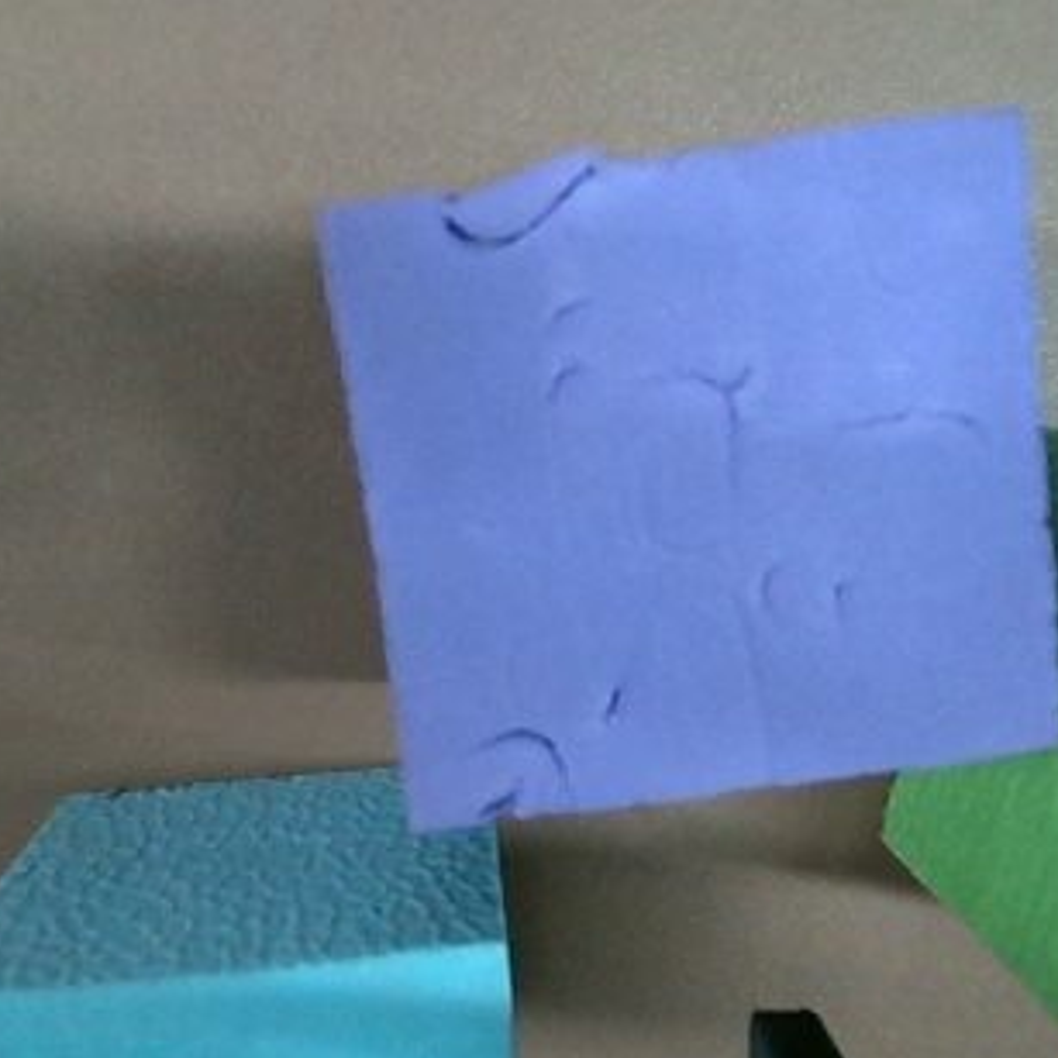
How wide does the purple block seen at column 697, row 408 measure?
0.061 metres.

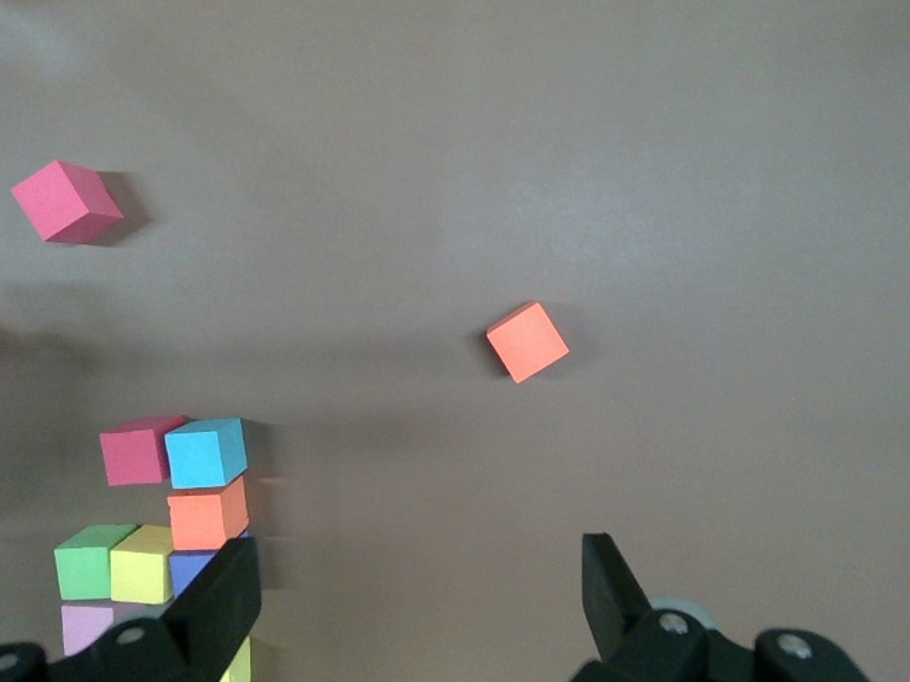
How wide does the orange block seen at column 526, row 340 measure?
0.059 metres.

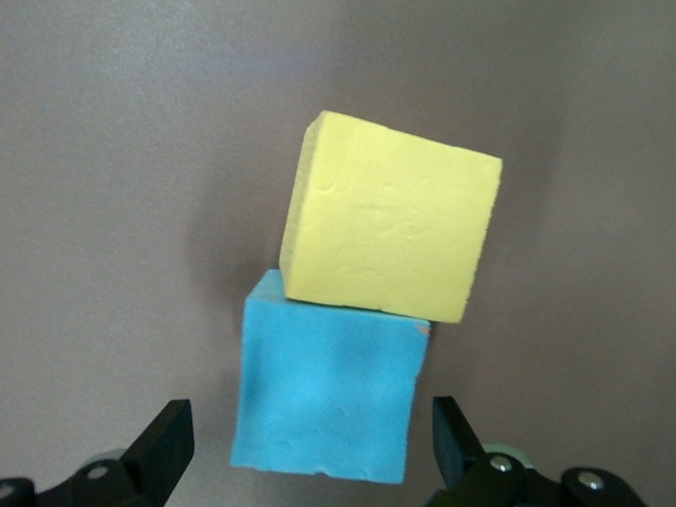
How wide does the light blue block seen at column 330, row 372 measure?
0.058 metres.

